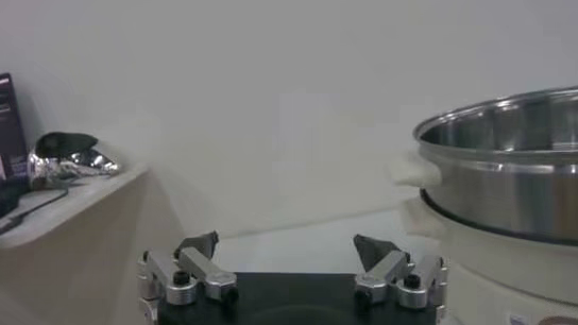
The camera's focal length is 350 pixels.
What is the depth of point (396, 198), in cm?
73.8
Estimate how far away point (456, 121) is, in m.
0.456
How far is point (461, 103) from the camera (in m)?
0.681
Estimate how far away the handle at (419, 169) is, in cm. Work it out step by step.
Real size ≈ 5.6 cm
Edges: (387, 169), (439, 169)
Size in the image = 439 - 387 = 52 px
Distance from the camera = focal length × real size / size in the image = 350 × 5.6 / 52 = 37.7 cm
